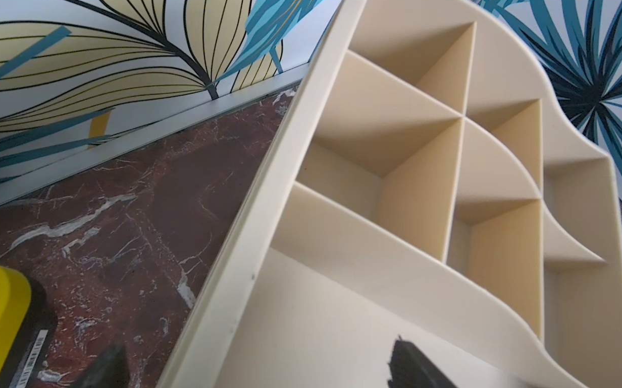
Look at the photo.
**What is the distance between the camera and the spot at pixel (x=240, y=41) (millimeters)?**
About 377 mm from the camera.

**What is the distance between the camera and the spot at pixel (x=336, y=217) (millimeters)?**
About 104 mm from the camera.

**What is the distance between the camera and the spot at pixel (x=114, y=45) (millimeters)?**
About 268 mm from the camera.

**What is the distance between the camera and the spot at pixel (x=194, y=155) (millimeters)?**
About 382 mm from the camera.

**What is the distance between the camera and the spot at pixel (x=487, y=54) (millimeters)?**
About 160 mm from the camera.

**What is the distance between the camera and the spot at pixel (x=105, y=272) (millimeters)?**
About 308 mm from the camera.

